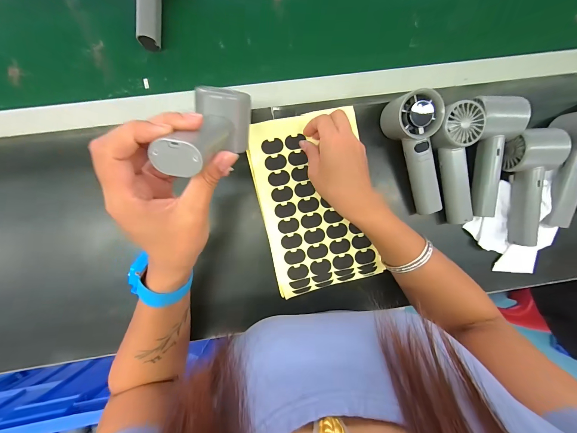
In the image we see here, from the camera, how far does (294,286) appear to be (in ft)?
1.181

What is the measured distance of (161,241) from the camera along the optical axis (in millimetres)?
188

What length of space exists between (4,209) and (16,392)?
50.0 cm

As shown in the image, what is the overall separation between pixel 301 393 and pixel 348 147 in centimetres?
23.5

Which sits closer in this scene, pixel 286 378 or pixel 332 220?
pixel 286 378

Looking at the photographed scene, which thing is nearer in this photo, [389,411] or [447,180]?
[389,411]

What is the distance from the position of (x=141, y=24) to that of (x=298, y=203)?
29.4 centimetres

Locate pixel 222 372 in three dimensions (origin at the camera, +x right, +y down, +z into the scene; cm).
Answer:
(-5.3, 12.6, 20.8)

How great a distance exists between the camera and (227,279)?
399mm

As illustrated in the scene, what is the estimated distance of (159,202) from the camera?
18.2cm

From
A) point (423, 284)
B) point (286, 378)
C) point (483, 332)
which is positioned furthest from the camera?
point (423, 284)

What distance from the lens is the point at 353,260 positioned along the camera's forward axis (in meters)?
0.362

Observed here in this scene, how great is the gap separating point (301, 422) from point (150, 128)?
0.702ft

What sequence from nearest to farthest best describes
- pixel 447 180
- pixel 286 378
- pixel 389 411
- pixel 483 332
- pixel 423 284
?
pixel 389 411 → pixel 286 378 → pixel 483 332 → pixel 423 284 → pixel 447 180

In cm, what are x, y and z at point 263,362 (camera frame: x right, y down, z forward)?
(-2.0, 11.8, 21.0)

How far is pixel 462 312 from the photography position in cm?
29.0

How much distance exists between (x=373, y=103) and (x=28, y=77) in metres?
0.459

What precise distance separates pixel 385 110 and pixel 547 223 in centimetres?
28.4

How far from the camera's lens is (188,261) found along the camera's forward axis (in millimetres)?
207

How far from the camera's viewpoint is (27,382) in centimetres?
61.7

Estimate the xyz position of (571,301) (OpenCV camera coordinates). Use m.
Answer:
(0.655, 0.196, 0.596)

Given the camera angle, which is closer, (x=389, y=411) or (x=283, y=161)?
(x=389, y=411)

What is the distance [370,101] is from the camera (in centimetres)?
35.5
